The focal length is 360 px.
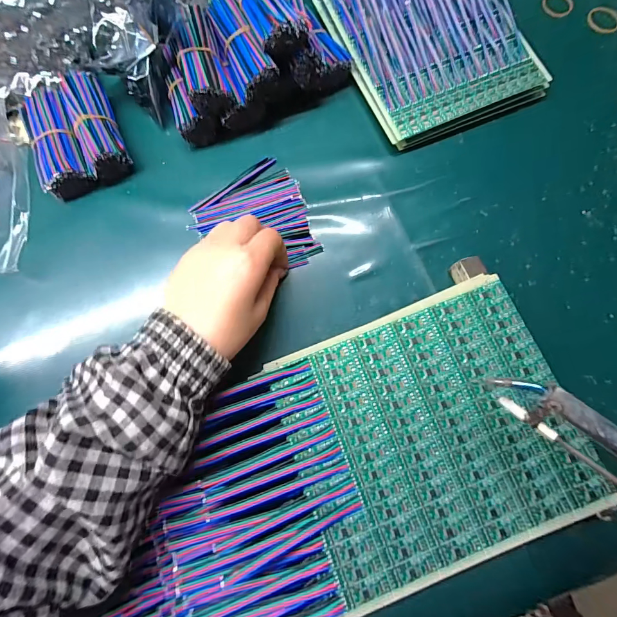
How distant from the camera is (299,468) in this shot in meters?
0.267

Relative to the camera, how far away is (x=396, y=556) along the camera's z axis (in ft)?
0.846

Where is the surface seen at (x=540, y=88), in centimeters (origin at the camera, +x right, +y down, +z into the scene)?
(23.8, -22.7, 34.3)

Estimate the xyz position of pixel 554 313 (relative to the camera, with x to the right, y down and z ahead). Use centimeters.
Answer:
(21.7, 0.1, 32.2)

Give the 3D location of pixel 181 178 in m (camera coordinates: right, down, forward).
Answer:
(-0.126, -0.132, 0.340)

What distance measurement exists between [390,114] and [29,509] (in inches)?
15.35

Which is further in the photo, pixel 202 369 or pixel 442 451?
pixel 442 451

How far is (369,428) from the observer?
0.885 feet

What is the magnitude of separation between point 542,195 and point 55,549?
0.452 meters

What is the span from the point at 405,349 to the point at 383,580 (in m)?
0.147

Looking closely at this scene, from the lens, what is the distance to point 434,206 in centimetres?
33.8

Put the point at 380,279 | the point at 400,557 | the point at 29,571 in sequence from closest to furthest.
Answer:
the point at 29,571 < the point at 400,557 < the point at 380,279

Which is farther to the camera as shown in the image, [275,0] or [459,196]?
[459,196]

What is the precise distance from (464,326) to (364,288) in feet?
0.290

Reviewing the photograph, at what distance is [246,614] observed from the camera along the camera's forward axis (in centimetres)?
25.9

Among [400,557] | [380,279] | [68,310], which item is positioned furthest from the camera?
[68,310]

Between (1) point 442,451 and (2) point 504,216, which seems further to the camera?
(2) point 504,216

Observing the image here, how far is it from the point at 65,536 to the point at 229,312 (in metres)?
0.152

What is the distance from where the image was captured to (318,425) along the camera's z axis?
0.270m

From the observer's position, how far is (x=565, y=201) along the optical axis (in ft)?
1.100

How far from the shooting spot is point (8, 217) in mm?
330

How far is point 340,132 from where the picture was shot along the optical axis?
1.141 feet

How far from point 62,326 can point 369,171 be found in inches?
17.85
